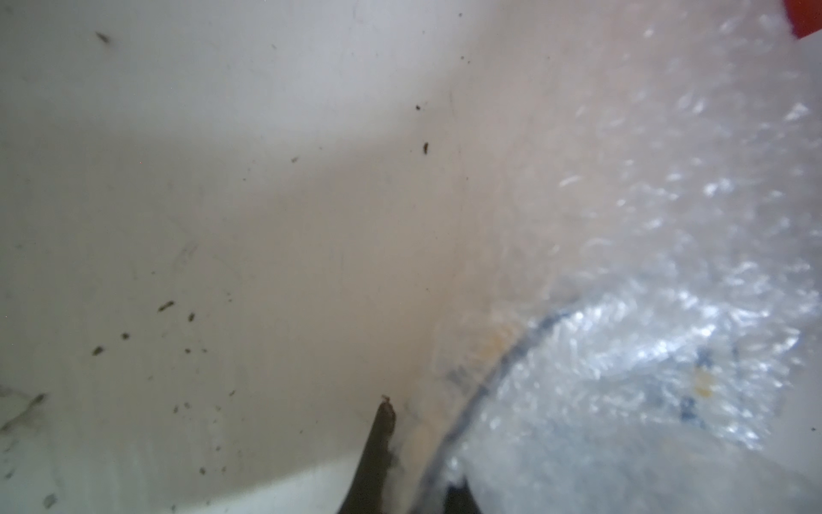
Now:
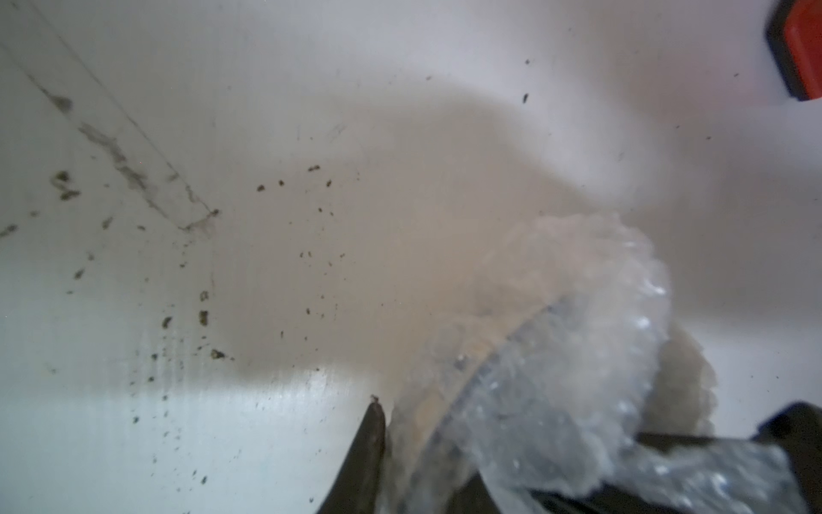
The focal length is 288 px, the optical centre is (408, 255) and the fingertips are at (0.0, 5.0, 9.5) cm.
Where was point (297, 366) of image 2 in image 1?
out of view
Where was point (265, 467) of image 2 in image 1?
out of view
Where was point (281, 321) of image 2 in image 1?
[168, 495]
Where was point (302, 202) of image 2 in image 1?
[160, 350]
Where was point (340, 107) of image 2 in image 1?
[181, 223]
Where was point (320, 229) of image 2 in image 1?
[193, 373]
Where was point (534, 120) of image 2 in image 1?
[444, 170]
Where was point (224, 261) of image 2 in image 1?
[68, 451]
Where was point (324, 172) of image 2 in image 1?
[182, 306]
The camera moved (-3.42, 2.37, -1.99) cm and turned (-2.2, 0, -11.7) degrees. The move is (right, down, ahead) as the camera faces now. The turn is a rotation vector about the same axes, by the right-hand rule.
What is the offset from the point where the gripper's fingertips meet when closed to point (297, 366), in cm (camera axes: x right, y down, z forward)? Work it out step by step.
Match in image 1: out of view, so can't triangulate
Estimated depth ≈ 11.0 cm
Right of the camera ≈ -4.3 cm
Down from the camera ≈ 4.0 cm
From the fingertips = (right, down, depth) - fingertips = (-4.3, 4.0, 11.0) - (0.0, 5.0, 9.5) = (-4.3, -1.0, 1.5) cm
Between the fingers? no
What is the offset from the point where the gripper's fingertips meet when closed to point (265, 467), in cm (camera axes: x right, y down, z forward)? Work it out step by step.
Match in image 1: out of view, so can't triangulate
Estimated depth ≈ 11.5 cm
Right of the camera ≈ -5.7 cm
Down from the camera ≈ 8.0 cm
From the fingertips = (right, down, depth) - fingertips = (-5.7, 8.0, 11.5) - (0.0, 5.0, 9.5) = (-5.7, 3.0, 2.0) cm
Between the fingers? no
